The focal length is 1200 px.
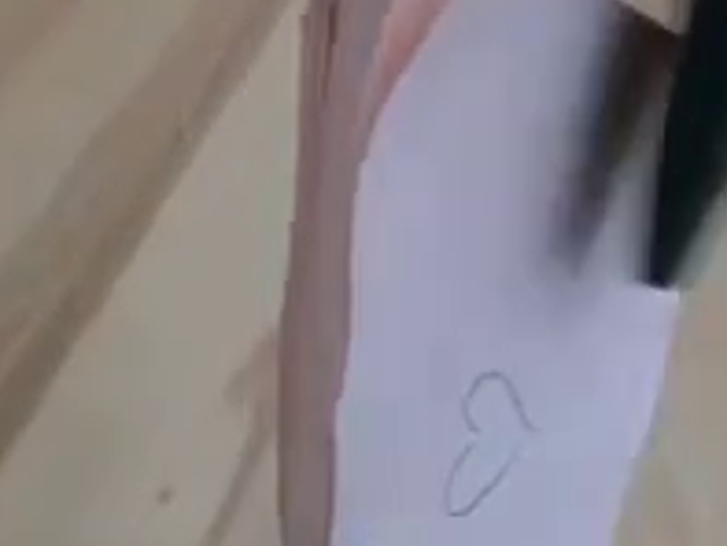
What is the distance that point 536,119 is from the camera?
12.2cm

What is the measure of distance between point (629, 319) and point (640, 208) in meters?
0.013

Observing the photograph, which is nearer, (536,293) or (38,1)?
(536,293)

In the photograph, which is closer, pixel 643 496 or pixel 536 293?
pixel 536 293

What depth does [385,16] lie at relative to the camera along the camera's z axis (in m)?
0.106

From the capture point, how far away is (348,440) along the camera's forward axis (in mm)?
111

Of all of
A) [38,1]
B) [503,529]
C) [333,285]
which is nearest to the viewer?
[333,285]

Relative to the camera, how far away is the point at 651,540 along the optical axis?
303 millimetres

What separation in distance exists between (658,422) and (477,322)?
0.718ft

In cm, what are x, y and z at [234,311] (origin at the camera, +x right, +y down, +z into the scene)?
(-3.1, 0.9, 27.8)

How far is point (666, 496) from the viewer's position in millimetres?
314

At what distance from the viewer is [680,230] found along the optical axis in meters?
0.129

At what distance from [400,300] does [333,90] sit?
0.80 inches

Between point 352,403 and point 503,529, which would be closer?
point 352,403

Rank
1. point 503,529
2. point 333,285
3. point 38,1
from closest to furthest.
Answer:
1. point 333,285
2. point 503,529
3. point 38,1

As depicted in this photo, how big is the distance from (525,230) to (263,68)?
0.702ft

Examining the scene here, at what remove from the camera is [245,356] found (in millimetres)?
273

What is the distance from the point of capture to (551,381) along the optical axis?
133 millimetres

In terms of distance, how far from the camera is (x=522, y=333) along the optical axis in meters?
0.128

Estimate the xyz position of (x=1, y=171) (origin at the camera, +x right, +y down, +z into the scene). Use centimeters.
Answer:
(-8.3, -2.3, 26.8)

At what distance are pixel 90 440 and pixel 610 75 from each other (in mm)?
150

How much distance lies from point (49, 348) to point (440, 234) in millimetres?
153

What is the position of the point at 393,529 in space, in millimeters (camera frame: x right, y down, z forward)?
(3, 25, 118)
